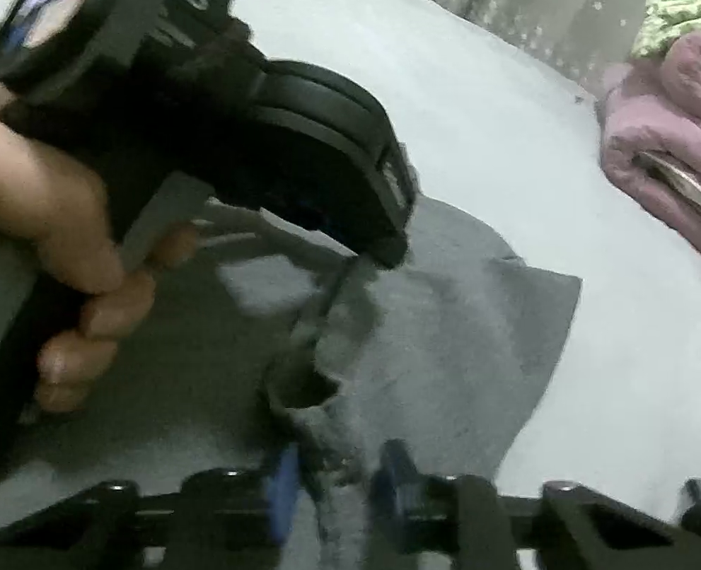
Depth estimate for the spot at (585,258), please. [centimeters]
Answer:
I'd say 35.6 cm.
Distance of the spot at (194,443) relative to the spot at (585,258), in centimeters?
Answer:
31.2 cm
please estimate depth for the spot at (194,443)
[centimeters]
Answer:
Close to 14.3 cm.
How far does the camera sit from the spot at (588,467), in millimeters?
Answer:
200 mm from the camera.
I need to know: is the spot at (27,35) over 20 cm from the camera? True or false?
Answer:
false
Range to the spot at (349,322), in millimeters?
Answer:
198 mm from the camera.
